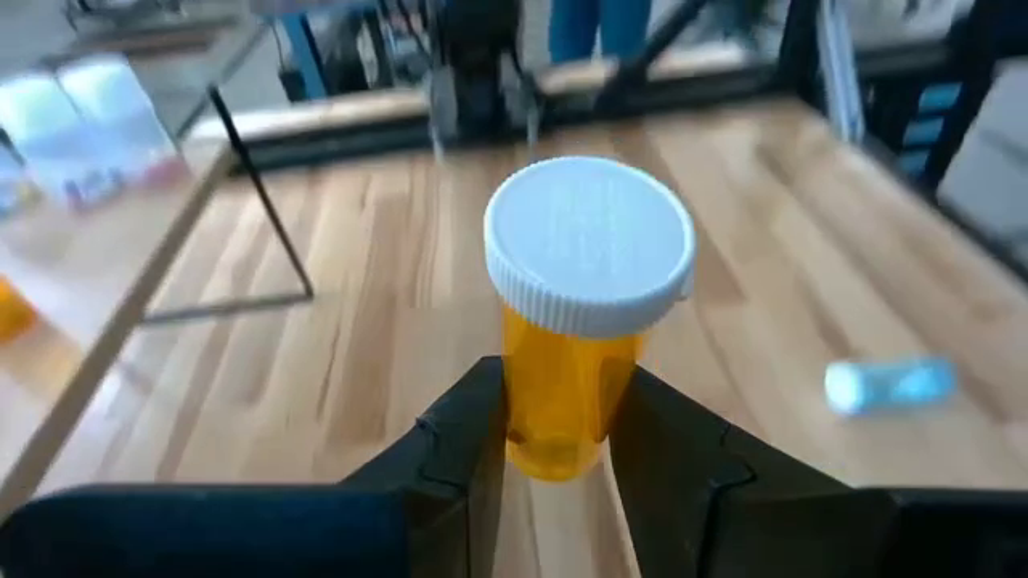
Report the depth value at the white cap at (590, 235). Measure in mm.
Estimated at 68 millimetres.

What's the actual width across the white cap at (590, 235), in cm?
About 2.7 centimetres across.

